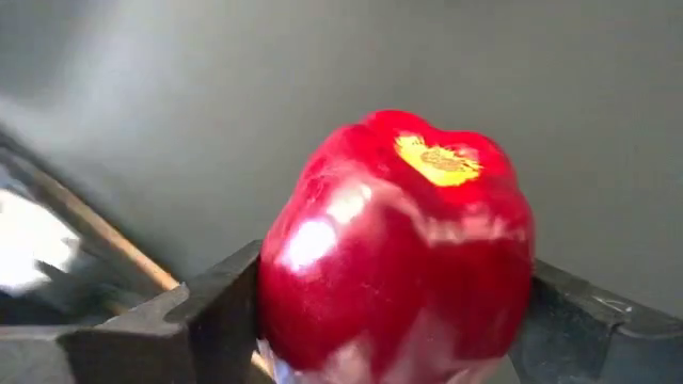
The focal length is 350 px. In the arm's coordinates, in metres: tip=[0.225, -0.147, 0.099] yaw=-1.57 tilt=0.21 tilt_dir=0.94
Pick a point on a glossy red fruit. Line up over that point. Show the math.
Glossy red fruit: pixel (397, 248)
Where the gripper would land: (376, 255)
Offset right in the picture ≈ 0.007 m
Offset up in the picture ≈ 0.020 m
Picture right, in the arm's axes = (cos(yaw), sin(yaw)) = (cos(-1.57), sin(-1.57)) = (0.001, -1.000)
Picture up, in the arm's axes = (-sin(yaw), cos(yaw)) = (1.000, 0.001)
Move = offset right * picture right + offset up * picture up = 0.007 * (0.001, -1.000) + 0.020 * (1.000, 0.001) = (0.020, -0.007) m
Goal = tip + move = (0.225, -0.147) + (0.020, -0.007) = (0.245, -0.154) m
Distance to move = sqrt(0.020^2 + (-0.007)^2) = 0.021 m
Lined up before moving (within 0.02 m)? 0.021 >= 0.02, so no
